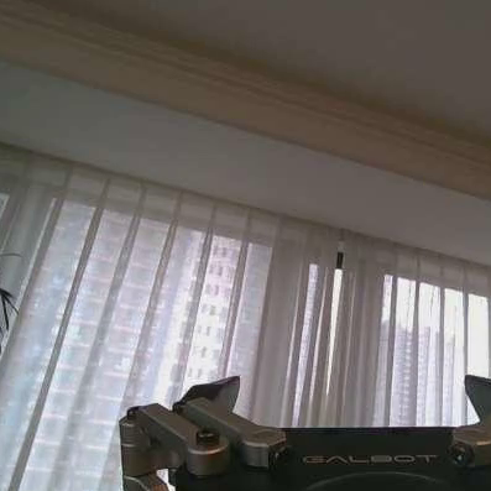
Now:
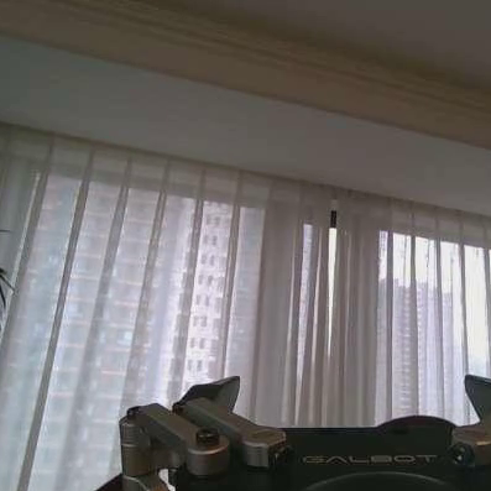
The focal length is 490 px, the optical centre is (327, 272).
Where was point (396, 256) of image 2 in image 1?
[400, 300]
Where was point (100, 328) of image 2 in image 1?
[100, 351]
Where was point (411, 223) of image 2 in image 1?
[416, 269]
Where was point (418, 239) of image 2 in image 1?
[423, 285]
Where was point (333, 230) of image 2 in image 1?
[338, 271]
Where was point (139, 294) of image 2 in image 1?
[141, 320]
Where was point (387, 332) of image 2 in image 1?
[387, 375]
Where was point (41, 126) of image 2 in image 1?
[62, 153]
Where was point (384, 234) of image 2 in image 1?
[388, 278]
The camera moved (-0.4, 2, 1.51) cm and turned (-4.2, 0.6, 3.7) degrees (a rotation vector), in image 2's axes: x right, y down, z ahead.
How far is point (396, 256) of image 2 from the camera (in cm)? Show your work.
In image 1: (400, 300)
Lens distortion: small
With the camera's turn undone = (400, 300) rotated by (4.2, -0.6, -3.7) degrees = (395, 259)
Disparity in y = 259 − 256 = 3 px, too small to triangulate
Depth by eye ≈ 298.2 cm
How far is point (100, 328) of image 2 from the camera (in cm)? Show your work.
In image 1: (100, 351)
Lens distortion: small
With the camera's turn undone = (100, 351) rotated by (4.2, -0.6, -3.7) degrees = (100, 329)
Disparity in y = 329 − 328 = 1 px, too small to triangulate
Depth by eye ≈ 232.8 cm
